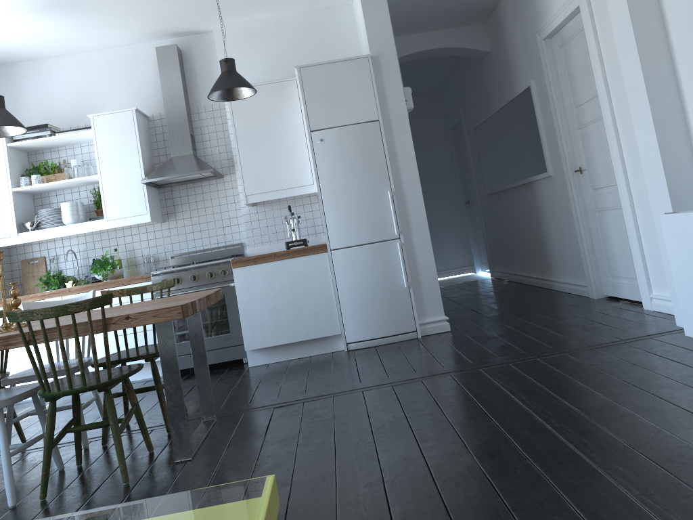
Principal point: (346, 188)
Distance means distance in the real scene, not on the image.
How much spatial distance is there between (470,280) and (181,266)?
4.93 m

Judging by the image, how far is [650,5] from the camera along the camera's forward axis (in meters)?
3.64

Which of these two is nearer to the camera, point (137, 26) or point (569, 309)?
point (569, 309)

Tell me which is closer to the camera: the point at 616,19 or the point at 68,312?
the point at 68,312

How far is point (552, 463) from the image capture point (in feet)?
6.74

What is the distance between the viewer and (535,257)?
21.7 ft

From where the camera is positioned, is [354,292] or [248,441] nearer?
[248,441]

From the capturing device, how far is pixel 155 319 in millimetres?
2667

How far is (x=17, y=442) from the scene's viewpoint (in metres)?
3.66

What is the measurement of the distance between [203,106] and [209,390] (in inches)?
124

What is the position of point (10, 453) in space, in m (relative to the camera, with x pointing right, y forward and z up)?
(-1.48, 2.62, -1.17)

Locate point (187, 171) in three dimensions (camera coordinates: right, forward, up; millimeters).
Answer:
(-1388, 5211, 151)

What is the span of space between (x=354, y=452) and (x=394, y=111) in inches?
123

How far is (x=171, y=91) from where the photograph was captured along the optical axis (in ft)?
18.3

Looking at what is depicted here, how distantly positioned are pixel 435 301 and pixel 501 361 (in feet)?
4.48

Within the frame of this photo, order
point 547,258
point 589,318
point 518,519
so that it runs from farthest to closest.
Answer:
point 547,258, point 589,318, point 518,519

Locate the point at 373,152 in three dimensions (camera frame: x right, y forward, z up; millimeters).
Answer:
(226, 4919, 305)

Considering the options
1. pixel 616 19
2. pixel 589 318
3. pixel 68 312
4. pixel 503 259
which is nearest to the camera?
pixel 68 312

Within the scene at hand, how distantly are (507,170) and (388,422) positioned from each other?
4.75m

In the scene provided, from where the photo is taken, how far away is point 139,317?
267 centimetres

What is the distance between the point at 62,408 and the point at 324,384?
5.04 ft

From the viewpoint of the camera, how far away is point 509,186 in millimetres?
7035

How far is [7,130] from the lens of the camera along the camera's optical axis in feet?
15.5
